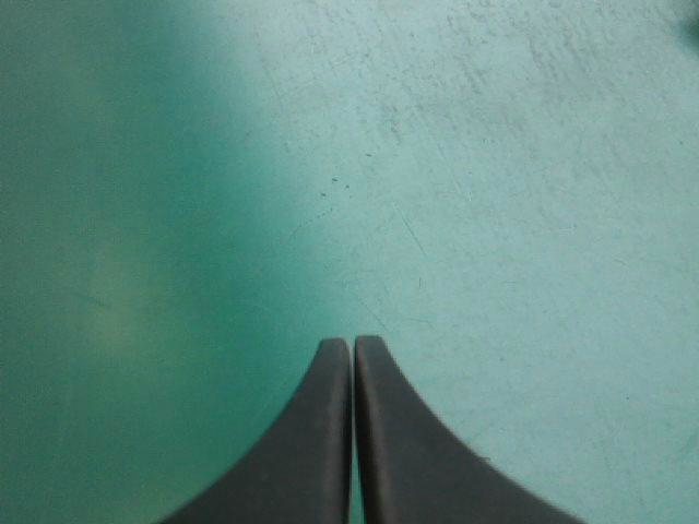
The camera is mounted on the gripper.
What's the depth to the bare teal-green cover at (437,164), in centimeters?
=> 34.9cm
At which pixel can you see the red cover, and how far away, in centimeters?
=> Not found
Please report the distance between the lens and the spot at (526,369). Report lengths in centimeters.
=> 28.5cm
40cm: is the spot at (663,473) farther than that from the camera?
=> No
